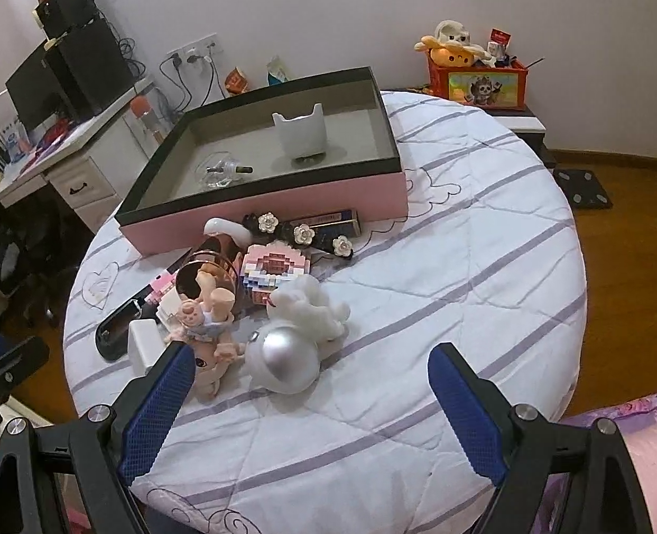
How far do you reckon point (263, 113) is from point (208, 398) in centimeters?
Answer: 37.8
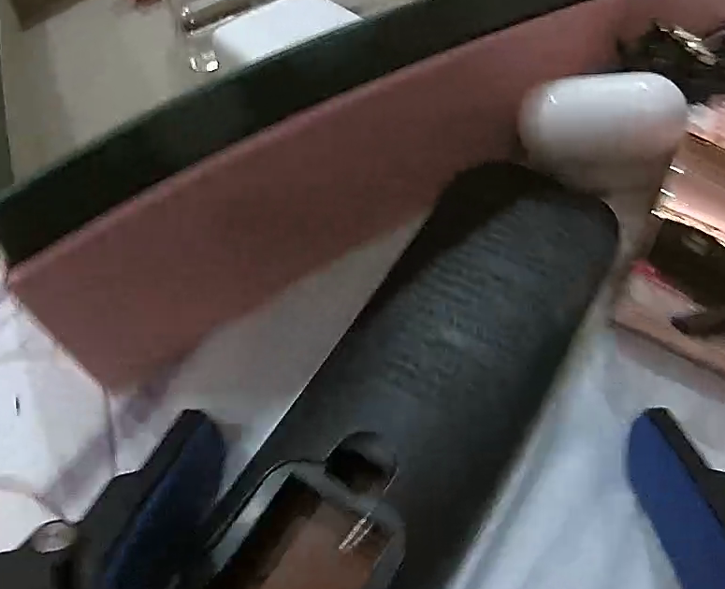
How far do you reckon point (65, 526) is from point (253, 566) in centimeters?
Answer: 3.2
